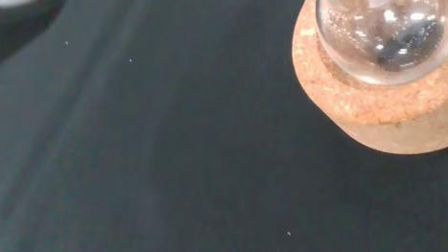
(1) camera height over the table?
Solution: approx. 0.192 m
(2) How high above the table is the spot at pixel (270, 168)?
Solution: approx. 0.000 m
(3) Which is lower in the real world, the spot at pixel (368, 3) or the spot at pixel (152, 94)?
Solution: the spot at pixel (152, 94)
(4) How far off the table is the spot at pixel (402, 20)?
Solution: approx. 0.043 m
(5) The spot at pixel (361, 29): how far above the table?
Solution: approx. 0.045 m
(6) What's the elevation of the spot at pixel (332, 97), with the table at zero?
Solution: approx. 0.033 m
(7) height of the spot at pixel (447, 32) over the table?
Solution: approx. 0.035 m
